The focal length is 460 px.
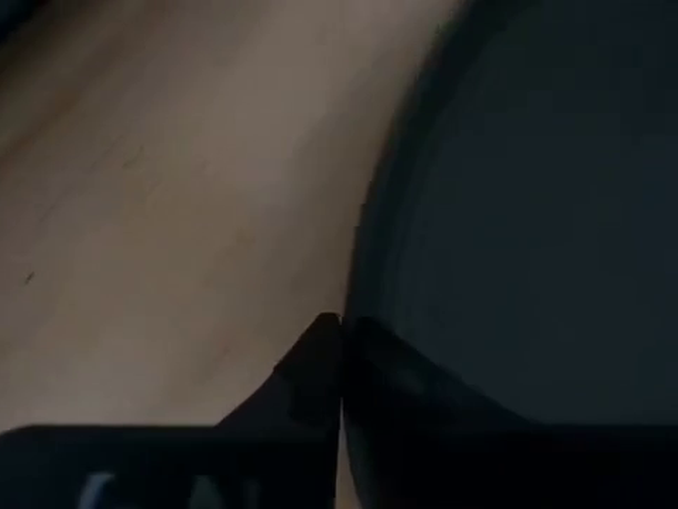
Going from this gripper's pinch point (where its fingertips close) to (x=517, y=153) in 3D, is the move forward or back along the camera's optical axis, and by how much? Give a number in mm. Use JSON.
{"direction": "forward", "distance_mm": 26}

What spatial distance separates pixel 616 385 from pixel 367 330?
11.3 centimetres

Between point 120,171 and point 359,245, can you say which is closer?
point 120,171

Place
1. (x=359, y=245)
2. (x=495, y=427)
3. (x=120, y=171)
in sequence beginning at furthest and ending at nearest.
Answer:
(x=359, y=245), (x=120, y=171), (x=495, y=427)

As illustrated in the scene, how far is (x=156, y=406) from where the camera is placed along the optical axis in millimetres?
113

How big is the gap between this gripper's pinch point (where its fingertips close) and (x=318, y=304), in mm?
20

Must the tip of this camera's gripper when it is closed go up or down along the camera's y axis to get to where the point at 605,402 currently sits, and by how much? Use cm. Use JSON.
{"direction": "down", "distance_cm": 2.9}

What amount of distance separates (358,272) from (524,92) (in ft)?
0.23

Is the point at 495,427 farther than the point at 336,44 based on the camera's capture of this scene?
No

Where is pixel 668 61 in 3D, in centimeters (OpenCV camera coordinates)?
(10.2, -6.0, 14.9)

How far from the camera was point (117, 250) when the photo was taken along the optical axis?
4.15 inches

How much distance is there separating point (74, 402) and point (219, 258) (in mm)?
49

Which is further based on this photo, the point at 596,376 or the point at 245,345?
the point at 596,376

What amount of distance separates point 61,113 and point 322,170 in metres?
0.06

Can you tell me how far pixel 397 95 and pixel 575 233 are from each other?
0.07 meters

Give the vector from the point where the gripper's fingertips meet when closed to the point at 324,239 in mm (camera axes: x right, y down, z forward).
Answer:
(-7, -24, 16)

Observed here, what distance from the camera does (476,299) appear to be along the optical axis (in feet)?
0.45

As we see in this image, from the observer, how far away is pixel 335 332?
0.306ft

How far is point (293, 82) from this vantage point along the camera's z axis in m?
0.12

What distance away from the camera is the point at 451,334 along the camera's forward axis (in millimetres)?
135

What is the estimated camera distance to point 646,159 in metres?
0.15

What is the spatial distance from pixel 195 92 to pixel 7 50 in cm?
4.0

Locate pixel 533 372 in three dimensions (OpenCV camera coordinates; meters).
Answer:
(0.060, 0.037, 0.146)

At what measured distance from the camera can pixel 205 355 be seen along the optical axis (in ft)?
0.38

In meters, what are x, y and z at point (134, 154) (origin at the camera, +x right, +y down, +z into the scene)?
(-0.048, -0.023, 0.104)

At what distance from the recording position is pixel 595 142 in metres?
0.14

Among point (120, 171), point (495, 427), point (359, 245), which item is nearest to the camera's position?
point (495, 427)
